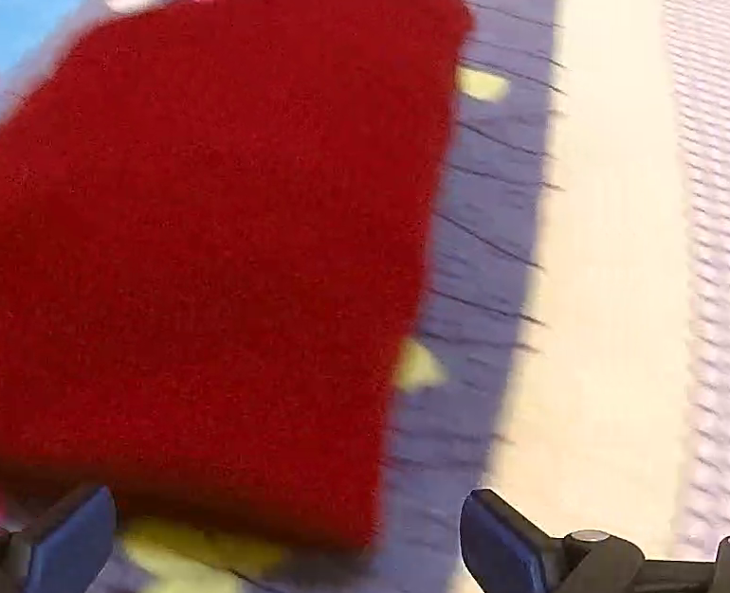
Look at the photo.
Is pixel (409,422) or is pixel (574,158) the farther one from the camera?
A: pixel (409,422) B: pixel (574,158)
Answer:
B
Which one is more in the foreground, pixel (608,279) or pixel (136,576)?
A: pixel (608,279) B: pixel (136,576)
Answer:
B
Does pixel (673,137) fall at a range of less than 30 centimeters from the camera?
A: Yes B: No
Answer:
B
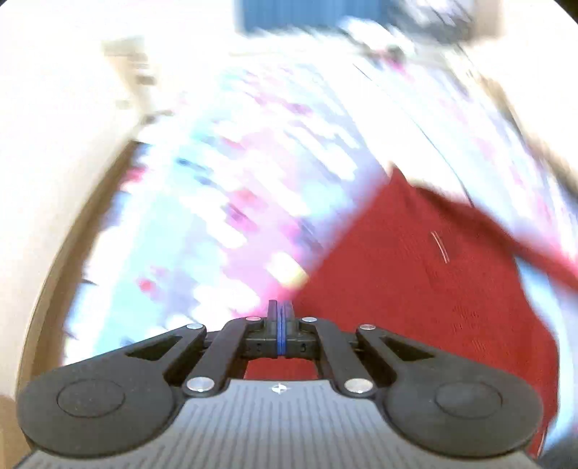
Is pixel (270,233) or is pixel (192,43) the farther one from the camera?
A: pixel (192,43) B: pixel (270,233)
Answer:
A
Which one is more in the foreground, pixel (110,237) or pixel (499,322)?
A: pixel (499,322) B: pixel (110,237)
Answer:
A
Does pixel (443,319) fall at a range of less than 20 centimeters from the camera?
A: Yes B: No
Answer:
B
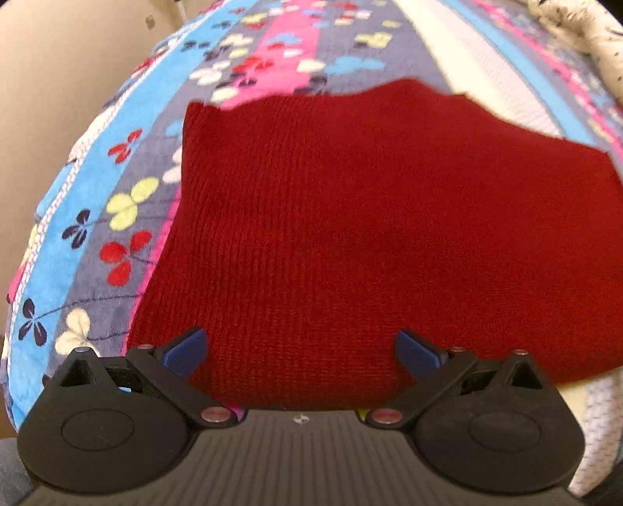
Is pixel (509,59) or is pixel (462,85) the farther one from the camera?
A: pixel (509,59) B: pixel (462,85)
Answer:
A
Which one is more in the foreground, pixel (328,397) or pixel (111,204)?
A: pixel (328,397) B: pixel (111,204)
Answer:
A
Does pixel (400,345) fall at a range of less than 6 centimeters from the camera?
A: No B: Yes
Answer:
A
